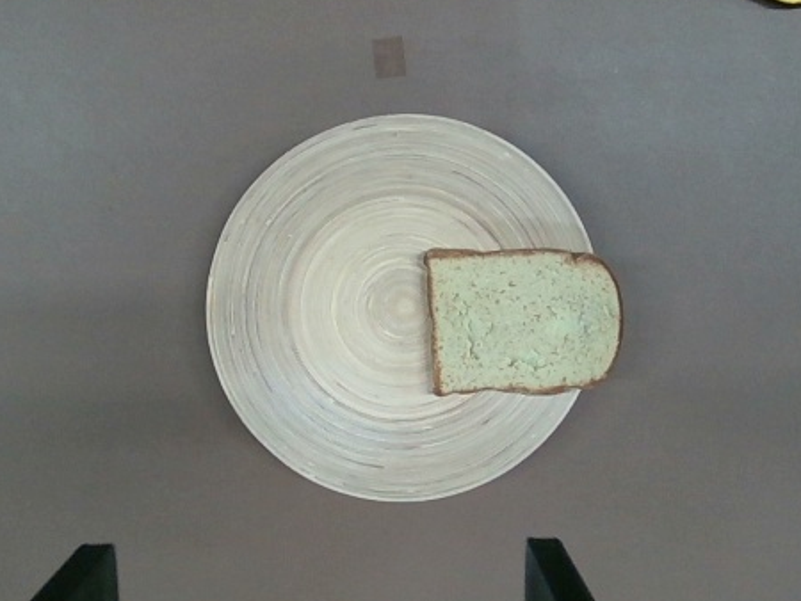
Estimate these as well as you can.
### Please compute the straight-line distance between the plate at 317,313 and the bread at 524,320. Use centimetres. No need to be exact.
16

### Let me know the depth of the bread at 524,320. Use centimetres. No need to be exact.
52

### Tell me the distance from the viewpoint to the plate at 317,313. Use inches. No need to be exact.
22

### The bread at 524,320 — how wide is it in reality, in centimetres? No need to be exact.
14

